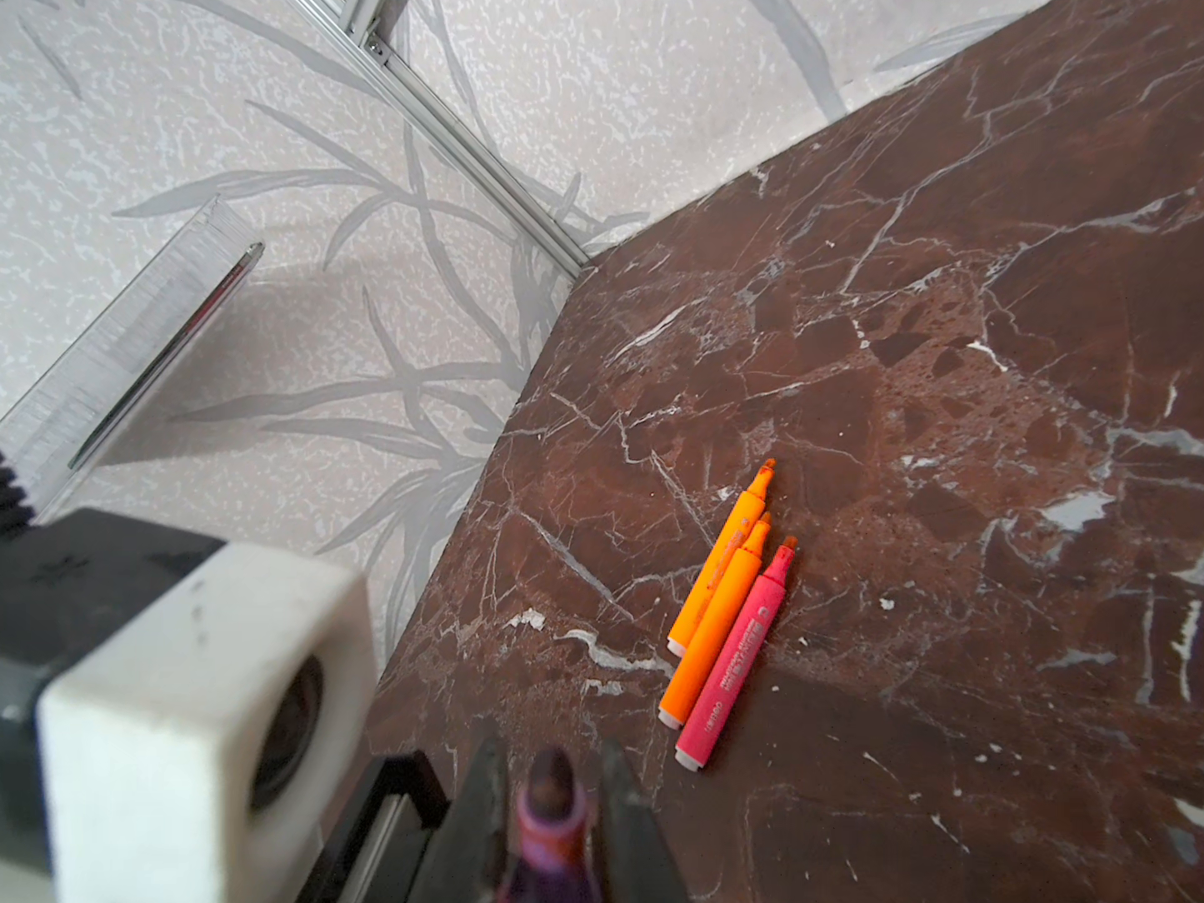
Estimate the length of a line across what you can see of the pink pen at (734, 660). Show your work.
Real size ≈ 12.3 cm
Edge pixels: (685, 766), (792, 537)
Size in the image = √((792 - 685)² + (766 - 537)²) = 253 px
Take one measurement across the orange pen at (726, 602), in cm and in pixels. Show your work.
Real size ≈ 12.1 cm
Edge pixels: (667, 724), (769, 515)
Size in the image = √((769 - 667)² + (724 - 515)²) = 233 px
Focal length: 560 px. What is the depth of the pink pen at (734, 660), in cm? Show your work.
Depth = focal length × real size / size in the image = 560 × 12.3 / 253 = 27.2 cm
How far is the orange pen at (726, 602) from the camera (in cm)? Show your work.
Depth = focal length × real size / size in the image = 560 × 12.1 / 233 = 29.1 cm
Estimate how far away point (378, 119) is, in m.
0.713
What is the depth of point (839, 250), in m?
0.410
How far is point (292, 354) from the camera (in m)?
0.642
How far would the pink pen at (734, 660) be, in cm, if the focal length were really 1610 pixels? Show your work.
Depth = focal length × real size / size in the image = 1610 × 12.3 / 253 = 78.3 cm
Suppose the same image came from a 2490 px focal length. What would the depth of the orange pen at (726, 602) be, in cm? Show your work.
Depth = focal length × real size / size in the image = 2490 × 12.1 / 233 = 129.3 cm
